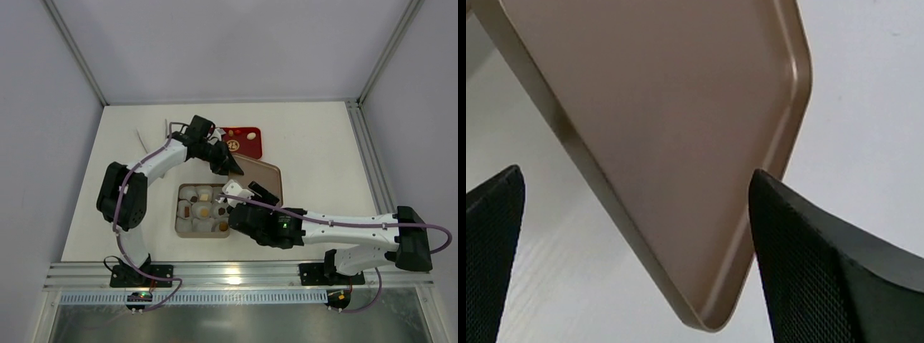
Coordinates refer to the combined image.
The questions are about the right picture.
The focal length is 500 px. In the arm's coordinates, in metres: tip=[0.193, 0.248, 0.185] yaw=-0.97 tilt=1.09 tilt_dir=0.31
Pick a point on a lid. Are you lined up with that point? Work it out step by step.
Lid: at (653, 73)
Where the gripper would land, going straight down: (622, 181)
Offset right in the image ≈ 0.020 m
Offset up in the image ≈ 0.041 m
Image right, in the arm's axes = (cos(yaw), sin(yaw)) = (cos(-0.97), sin(-0.97)) = (0.565, -0.825)
Image up, in the arm's axes = (-sin(yaw), cos(yaw)) = (0.825, 0.565)
Move = offset right × image right + offset up × image up = 0.020 × (0.565, -0.825) + 0.041 × (0.825, 0.565) = (0.045, 0.007) m
Goal = tip + move = (0.193, 0.248) + (0.045, 0.007) = (0.238, 0.255) m
Distance to move = √(0.045² + 0.007²) = 0.046 m
Lined up (within 0.02 m)? 0.046 ≥ 0.02, so no
